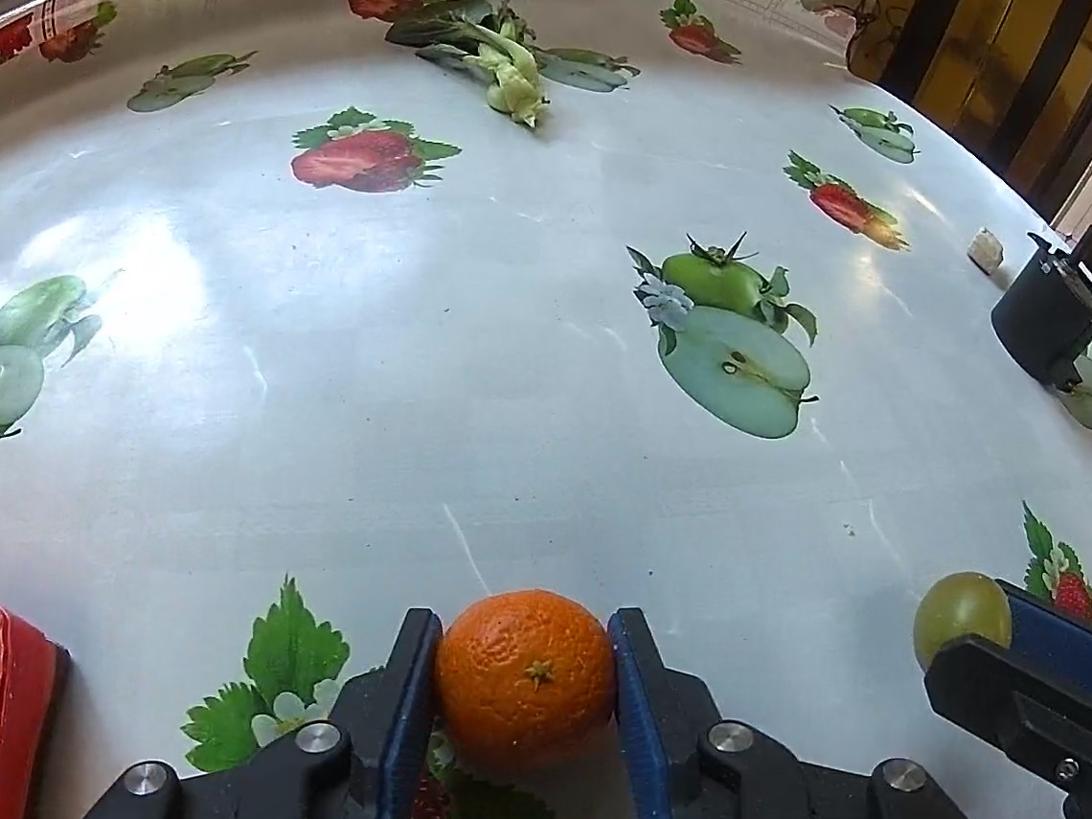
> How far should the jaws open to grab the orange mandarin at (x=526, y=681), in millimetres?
33 mm.
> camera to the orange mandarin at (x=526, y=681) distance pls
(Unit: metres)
0.098 m.
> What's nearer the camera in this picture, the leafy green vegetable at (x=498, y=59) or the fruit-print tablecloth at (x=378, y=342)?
The fruit-print tablecloth.
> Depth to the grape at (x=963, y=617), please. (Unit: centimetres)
9.5 cm.
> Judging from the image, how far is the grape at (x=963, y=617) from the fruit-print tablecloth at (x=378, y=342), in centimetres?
17.0 cm.
